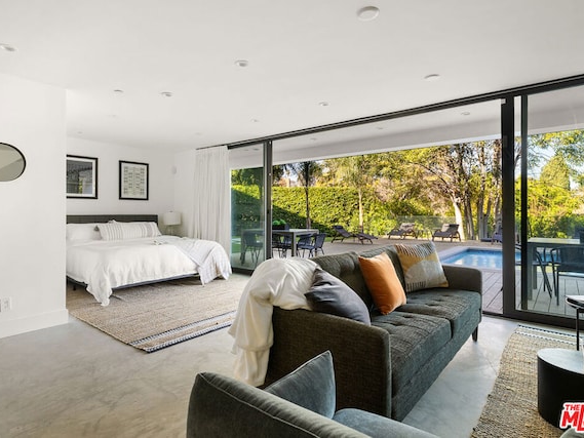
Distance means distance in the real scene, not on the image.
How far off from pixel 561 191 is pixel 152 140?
6.03 m

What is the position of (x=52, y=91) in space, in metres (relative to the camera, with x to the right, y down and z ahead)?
(-2.52, -1.34, 3.57)

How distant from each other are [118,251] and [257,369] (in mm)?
3339

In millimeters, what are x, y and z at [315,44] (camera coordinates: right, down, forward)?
(184, -1377, 2745)

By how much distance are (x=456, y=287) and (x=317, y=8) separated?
8.24 ft

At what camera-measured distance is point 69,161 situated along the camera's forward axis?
593 centimetres

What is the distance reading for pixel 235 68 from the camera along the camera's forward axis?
3176 millimetres

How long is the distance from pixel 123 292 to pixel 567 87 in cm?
572

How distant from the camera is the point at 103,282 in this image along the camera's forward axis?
420cm

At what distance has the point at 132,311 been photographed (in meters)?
3.96

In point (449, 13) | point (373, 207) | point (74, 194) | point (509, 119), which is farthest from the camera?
point (373, 207)

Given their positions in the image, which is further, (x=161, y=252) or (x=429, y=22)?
(x=161, y=252)

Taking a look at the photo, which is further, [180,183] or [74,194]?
[180,183]

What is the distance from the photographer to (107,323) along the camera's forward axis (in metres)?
3.53

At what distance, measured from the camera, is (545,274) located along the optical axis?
11.9 ft

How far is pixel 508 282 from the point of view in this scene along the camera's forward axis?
3.80 metres

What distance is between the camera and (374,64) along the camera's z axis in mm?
3101

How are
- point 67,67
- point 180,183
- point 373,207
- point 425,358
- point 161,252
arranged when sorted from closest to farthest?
1. point 425,358
2. point 67,67
3. point 161,252
4. point 180,183
5. point 373,207

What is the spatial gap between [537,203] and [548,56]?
1.42 metres

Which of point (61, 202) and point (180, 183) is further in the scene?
point (180, 183)

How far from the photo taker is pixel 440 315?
7.76 ft

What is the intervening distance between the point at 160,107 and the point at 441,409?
4.27 metres

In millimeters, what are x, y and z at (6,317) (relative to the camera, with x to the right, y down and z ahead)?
(-2717, 937, 3216)
